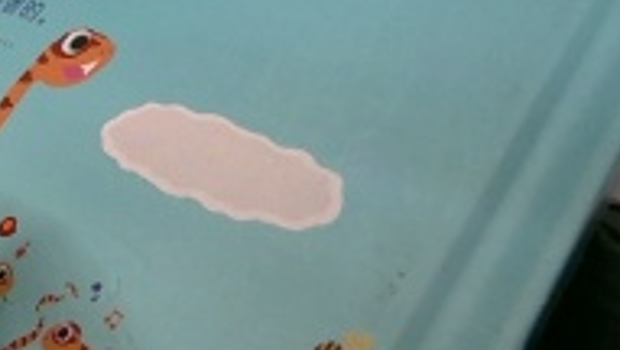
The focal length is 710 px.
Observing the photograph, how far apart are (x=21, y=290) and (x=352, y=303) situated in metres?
0.043

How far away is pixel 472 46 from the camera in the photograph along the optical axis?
90mm

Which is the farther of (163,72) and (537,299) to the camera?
(163,72)

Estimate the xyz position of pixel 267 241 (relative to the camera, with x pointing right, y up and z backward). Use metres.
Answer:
(-0.005, -0.008, -0.083)

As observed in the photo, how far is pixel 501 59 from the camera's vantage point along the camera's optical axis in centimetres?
8.9

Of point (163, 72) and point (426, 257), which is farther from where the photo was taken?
point (163, 72)

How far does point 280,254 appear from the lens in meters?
0.082

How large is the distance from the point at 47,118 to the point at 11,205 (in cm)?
1.6

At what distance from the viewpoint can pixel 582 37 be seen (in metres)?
0.087

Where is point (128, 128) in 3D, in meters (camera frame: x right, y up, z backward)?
(-0.026, 0.007, -0.097)

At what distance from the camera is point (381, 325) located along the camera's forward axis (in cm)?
7.5

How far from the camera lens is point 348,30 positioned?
3.80 inches

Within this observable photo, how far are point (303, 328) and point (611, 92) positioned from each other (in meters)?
0.041

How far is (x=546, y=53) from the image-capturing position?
8.8 centimetres

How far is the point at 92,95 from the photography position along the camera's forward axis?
0.102 meters

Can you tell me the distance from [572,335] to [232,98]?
1.96 inches

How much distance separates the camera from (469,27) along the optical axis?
92 millimetres

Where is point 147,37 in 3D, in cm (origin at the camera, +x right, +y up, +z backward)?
(-2.5, 2.1, -10.6)
